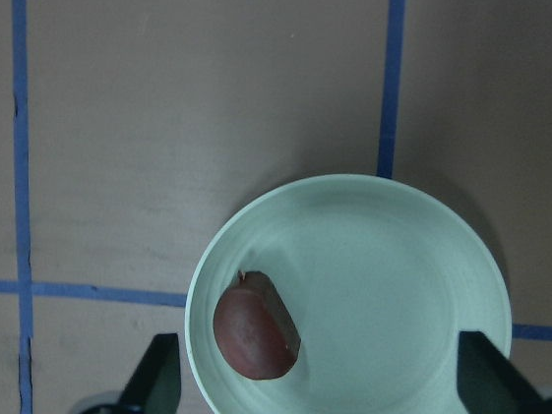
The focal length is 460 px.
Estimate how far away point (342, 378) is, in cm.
30.6
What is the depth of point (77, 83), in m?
0.30
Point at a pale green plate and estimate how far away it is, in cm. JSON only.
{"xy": [381, 273], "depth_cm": 29.5}
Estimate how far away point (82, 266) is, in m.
0.31
